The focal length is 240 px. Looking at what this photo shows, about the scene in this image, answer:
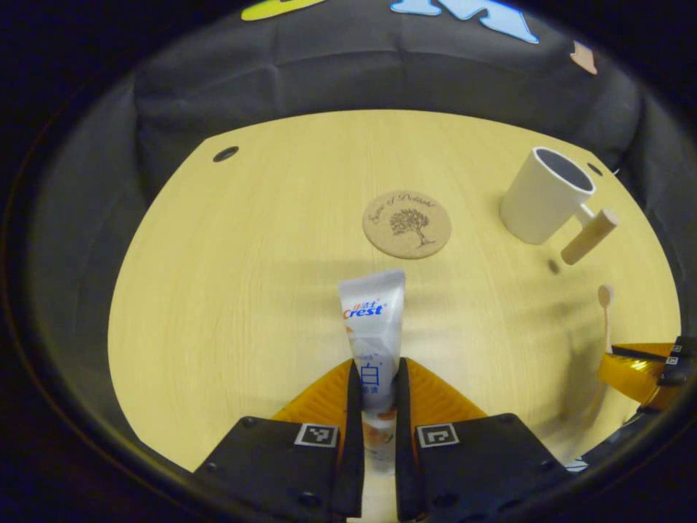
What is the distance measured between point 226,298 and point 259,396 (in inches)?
4.73

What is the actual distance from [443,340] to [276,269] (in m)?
0.183

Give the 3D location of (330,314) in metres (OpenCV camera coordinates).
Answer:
(-0.017, 0.055, 0.204)

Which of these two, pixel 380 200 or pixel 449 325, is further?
pixel 380 200

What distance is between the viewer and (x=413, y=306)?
0.201 m

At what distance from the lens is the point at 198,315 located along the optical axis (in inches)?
8.39

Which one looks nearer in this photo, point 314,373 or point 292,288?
point 314,373

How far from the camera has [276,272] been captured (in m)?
0.231

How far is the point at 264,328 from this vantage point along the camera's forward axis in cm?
20.2

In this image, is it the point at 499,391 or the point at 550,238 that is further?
the point at 550,238

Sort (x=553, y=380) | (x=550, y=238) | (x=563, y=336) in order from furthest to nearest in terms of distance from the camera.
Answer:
(x=550, y=238), (x=563, y=336), (x=553, y=380)

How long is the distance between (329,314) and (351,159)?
0.261 meters

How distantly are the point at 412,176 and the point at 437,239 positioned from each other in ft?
0.406

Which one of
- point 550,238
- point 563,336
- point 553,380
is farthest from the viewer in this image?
point 550,238

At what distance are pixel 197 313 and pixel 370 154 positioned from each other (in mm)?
349

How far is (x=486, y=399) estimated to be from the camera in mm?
143

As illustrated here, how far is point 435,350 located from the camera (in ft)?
0.581

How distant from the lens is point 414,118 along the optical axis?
413 mm

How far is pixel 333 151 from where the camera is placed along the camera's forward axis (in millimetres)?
341

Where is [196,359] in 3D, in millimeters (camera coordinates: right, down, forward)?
(-171, 117, 187)

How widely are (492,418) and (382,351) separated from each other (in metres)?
0.071

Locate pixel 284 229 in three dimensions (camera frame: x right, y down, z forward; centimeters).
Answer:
(-7.6, -4.3, 26.0)

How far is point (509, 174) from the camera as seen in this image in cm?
28.8
